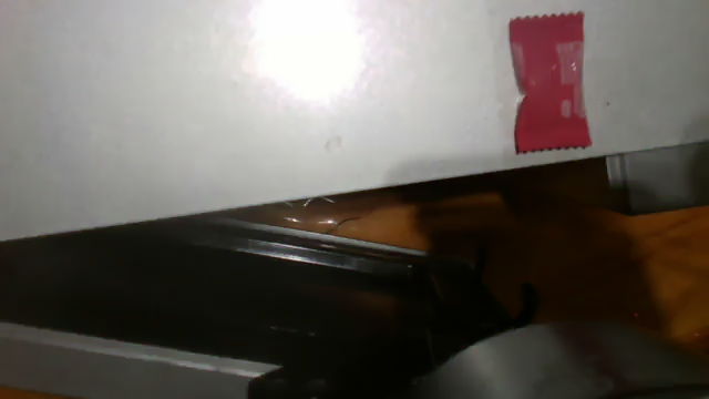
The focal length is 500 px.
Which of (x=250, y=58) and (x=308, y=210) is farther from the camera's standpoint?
(x=308, y=210)

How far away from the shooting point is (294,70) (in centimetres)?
17.6

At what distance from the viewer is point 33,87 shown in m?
0.181

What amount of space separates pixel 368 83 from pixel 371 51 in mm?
11

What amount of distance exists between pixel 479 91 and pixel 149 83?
117 millimetres

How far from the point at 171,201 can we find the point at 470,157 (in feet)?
0.362

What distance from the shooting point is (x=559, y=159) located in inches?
6.99

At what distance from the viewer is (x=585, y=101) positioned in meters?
0.176

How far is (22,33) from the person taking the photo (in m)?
0.179

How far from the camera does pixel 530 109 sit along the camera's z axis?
0.570 feet

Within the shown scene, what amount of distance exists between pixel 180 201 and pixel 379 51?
3.55 inches

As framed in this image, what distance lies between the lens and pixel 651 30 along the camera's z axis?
17.2cm

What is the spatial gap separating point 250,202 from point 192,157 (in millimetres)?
26

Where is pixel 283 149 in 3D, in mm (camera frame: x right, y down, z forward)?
(-28, -19, 181)

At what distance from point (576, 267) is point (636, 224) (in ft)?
0.213

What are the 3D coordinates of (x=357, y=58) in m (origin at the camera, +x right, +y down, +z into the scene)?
(-0.001, -0.050, 0.174)

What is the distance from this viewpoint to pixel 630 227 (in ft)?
1.483

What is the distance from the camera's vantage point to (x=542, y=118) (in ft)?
0.571

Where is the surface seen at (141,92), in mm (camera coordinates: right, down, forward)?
(-79, -39, 179)
